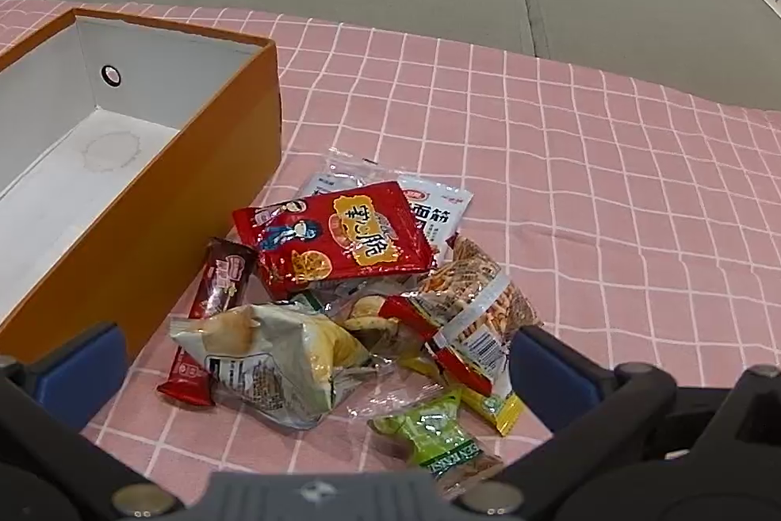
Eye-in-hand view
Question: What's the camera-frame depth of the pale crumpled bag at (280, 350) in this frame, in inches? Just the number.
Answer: 11.9

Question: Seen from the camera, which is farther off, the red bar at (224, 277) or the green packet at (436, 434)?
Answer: red bar

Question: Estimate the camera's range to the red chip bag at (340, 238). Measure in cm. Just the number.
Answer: 38.5

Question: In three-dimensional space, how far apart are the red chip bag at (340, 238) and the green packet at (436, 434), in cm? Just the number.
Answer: 14.6

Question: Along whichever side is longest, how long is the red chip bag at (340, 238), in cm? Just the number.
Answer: 11.4

